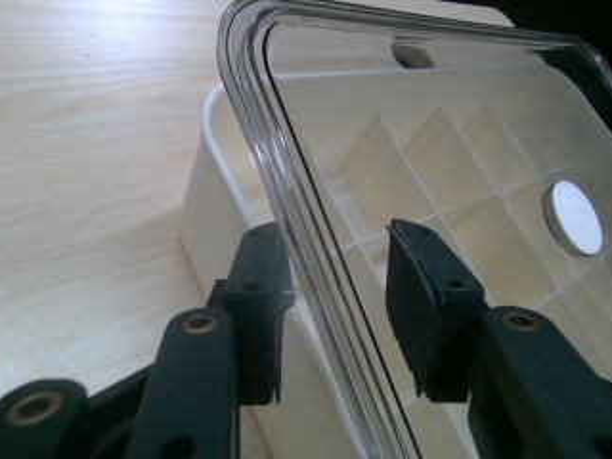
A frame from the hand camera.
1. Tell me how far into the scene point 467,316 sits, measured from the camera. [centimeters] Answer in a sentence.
From where the picture was taken, point 467,316 is about 7.5 centimetres away.
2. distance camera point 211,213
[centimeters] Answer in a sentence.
The depth of point 211,213 is 15.8 centimetres.
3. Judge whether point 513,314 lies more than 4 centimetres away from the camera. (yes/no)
Yes
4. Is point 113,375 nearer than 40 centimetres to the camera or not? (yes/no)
Yes
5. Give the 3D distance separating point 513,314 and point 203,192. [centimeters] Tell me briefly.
Straight-line distance, point 513,314 to point 203,192: 11.7 centimetres.
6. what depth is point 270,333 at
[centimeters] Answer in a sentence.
Point 270,333 is at a depth of 7.8 centimetres.
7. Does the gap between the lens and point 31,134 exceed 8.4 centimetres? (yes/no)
Yes
